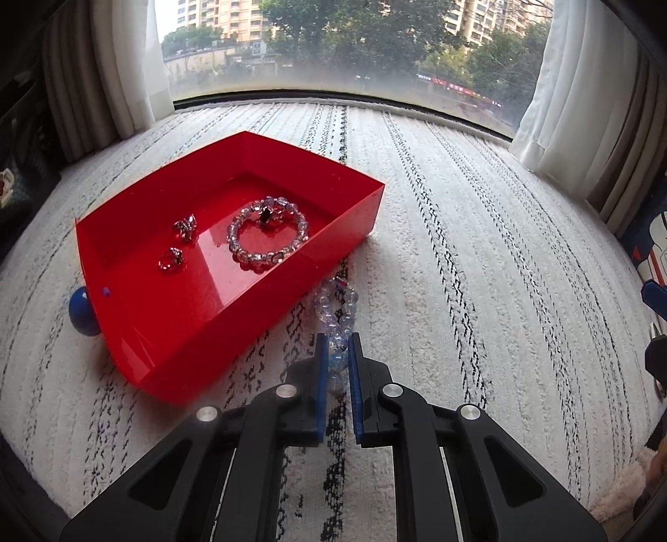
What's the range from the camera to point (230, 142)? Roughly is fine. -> 23 cm.
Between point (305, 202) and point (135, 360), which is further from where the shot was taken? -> Point (305, 202).
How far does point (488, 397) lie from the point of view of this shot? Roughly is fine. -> 14 cm.
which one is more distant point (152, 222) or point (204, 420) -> Point (152, 222).
